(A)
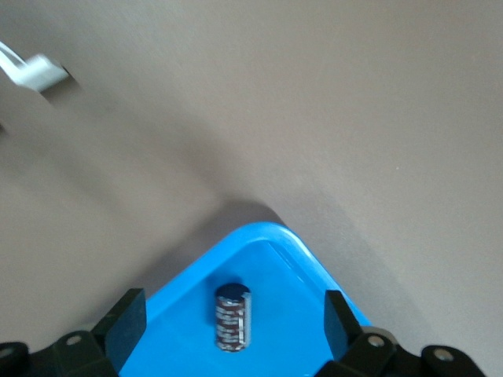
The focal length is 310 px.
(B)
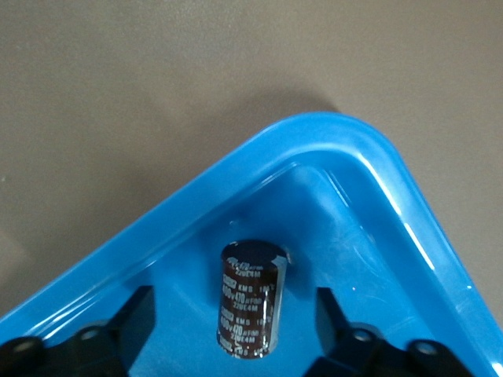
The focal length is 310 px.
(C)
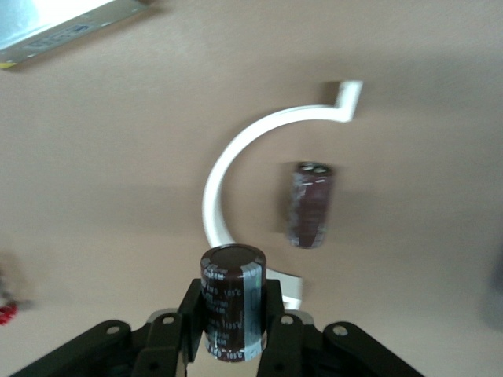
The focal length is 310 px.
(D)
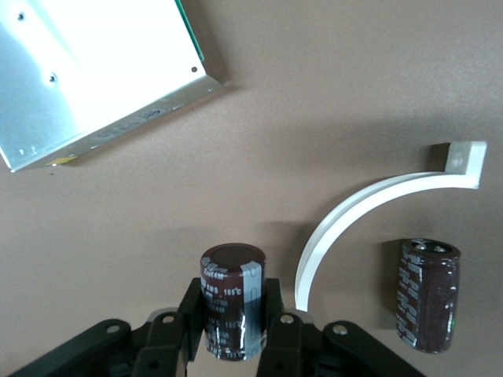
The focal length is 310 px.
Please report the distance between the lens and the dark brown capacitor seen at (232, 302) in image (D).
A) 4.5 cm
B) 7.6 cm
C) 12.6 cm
C
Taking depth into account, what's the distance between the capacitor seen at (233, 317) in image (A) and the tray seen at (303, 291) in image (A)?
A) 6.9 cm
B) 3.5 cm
A
